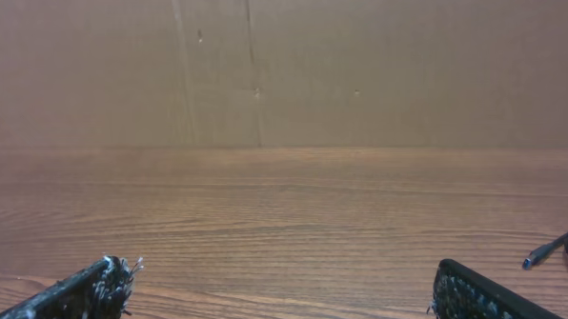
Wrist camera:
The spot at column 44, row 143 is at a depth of 754 millimetres.
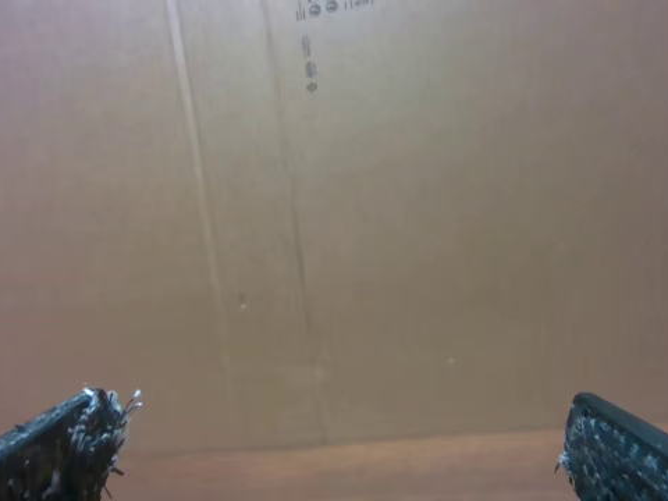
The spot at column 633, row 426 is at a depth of 75 millimetres.
